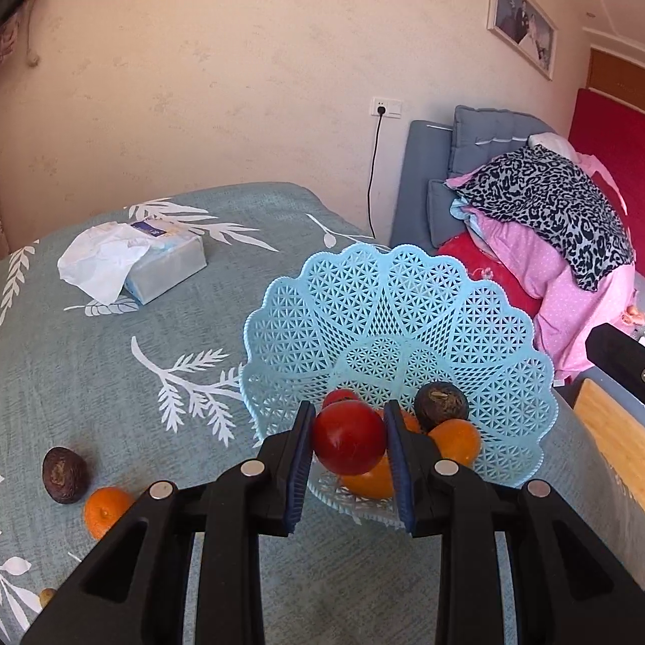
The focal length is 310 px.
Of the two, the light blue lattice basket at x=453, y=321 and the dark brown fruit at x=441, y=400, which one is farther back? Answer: The light blue lattice basket
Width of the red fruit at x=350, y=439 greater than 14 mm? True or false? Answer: True
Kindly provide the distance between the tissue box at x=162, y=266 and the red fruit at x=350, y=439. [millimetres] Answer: 269 mm
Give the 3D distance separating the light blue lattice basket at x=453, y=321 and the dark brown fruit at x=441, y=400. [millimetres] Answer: 87 mm
